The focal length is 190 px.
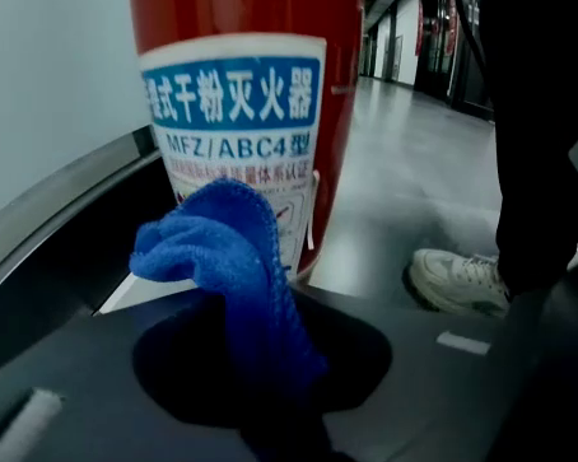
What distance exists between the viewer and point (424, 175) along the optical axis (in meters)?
0.574

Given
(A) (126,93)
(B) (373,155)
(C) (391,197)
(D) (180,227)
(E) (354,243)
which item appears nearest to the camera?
(D) (180,227)

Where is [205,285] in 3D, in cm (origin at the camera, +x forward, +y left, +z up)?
(8.4, 3.7, -2.6)

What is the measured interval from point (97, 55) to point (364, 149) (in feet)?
2.639

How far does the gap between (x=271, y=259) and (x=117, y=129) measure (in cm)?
31.8

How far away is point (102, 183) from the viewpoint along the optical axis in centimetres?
21.8

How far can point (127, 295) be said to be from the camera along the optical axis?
0.282 metres

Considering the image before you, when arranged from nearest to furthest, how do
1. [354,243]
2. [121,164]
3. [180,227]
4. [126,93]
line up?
1. [180,227]
2. [126,93]
3. [121,164]
4. [354,243]

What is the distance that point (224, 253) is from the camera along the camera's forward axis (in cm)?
8.4

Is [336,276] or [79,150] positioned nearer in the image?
[79,150]

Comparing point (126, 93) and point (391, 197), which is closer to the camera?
point (126, 93)

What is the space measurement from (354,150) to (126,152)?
0.709 metres

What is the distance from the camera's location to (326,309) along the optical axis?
2.89 inches

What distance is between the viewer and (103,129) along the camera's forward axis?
0.172m

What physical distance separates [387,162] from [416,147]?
292 mm

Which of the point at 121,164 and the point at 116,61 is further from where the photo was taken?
the point at 121,164

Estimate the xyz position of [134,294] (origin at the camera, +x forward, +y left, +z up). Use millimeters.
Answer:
(287, 276, -132)

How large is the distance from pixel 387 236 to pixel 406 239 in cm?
4.2

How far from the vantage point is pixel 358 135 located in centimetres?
79.7

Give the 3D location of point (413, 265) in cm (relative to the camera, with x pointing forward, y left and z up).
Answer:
(31.1, -20.9, -6.3)

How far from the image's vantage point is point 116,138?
7.85 inches

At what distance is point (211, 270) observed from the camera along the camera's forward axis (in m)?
0.083
